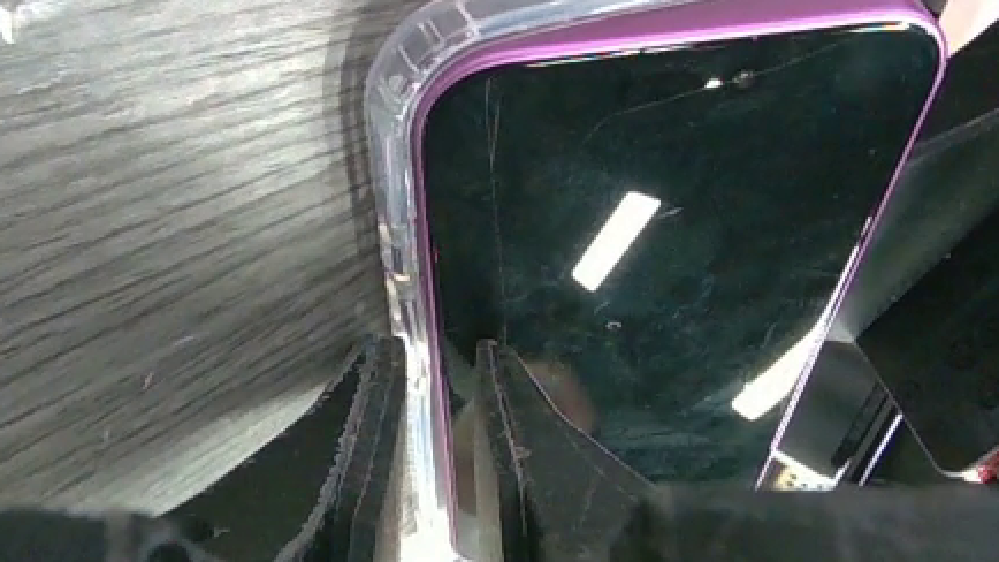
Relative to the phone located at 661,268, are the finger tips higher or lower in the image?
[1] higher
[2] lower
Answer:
2
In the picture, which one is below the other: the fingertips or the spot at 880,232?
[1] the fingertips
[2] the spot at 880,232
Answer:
1
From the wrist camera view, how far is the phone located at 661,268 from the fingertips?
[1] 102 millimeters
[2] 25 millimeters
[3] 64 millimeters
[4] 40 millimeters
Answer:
4
